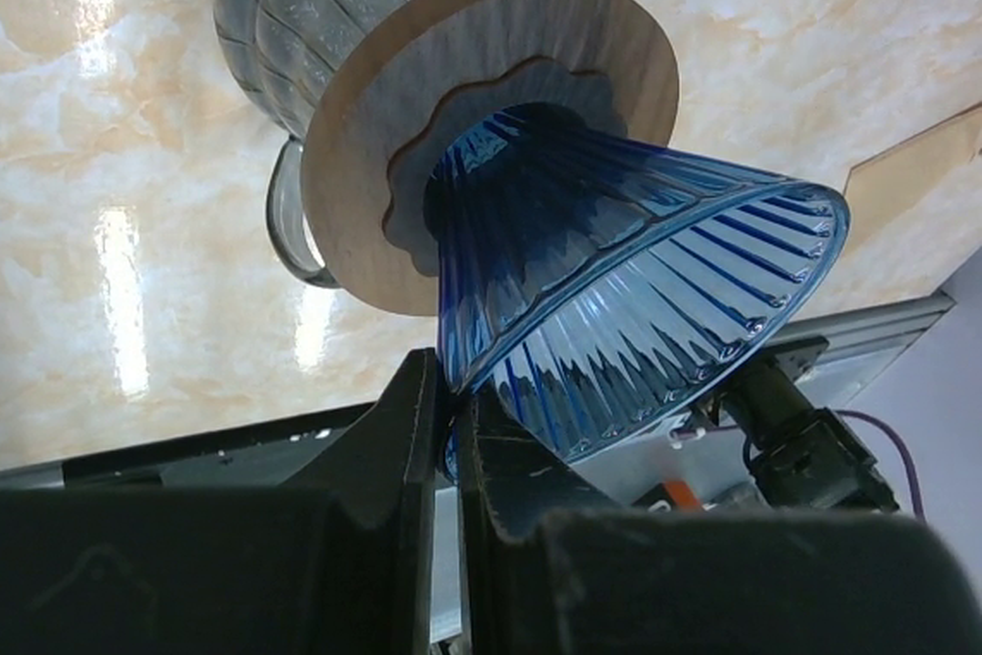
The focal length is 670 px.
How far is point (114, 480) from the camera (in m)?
0.374
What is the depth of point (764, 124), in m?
0.377
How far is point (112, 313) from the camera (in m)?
0.293
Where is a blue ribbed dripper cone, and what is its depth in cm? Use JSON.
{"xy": [559, 224], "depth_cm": 12.2}
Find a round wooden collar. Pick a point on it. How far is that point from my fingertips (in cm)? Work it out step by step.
Where the fingertips would meet: pixel (444, 373), depth ≈ 14.9 cm
Round wooden collar: pixel (444, 61), depth ≈ 13.4 cm
Ahead = object depth − fingertip depth = 13.4 − 14.9 = -1.5 cm
Right of the fingertips ≈ 0.0 cm
Down from the fingertips ≈ -6.4 cm
Distance = √(ahead² + right² + down²) = √((-1.5)² + 0.0² + (-6.4)²) = 6.6 cm
